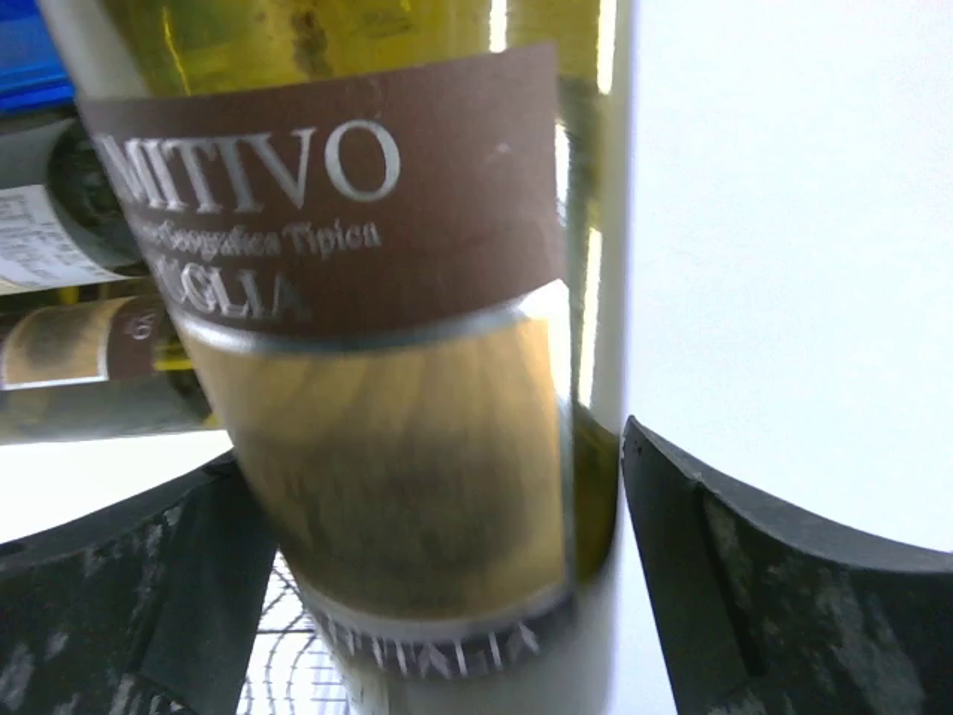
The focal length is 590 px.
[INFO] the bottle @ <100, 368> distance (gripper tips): 21 centimetres
